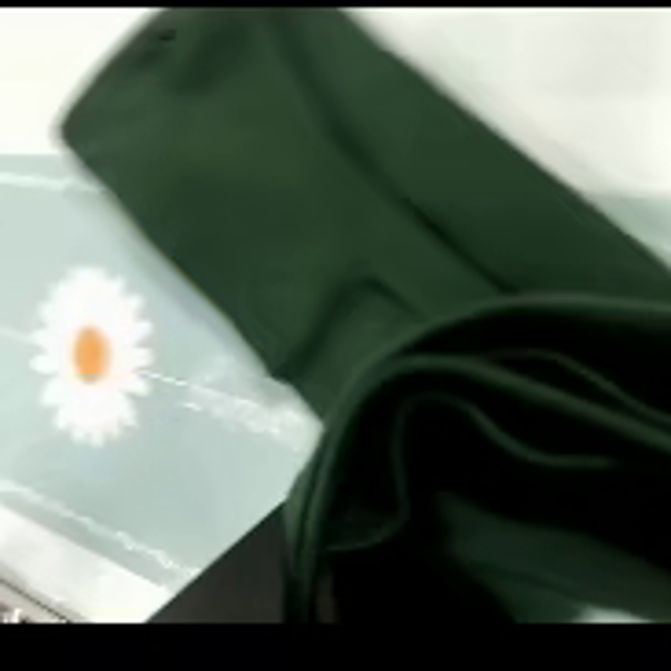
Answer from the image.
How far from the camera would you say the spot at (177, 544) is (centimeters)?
Roughly 52.5 centimeters
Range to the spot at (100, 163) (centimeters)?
Roughly 54.3 centimeters
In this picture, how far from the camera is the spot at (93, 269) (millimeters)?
Roughly 573 millimeters
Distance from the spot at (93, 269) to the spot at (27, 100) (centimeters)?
Roughly 14.8 centimeters
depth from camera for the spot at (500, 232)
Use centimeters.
Roughly 39.7 centimeters
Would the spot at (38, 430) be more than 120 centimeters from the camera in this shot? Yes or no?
No
